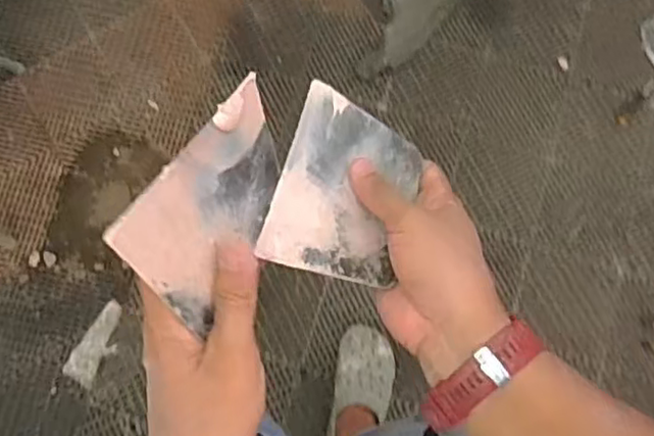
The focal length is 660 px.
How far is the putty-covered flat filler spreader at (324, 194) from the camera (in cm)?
46.0
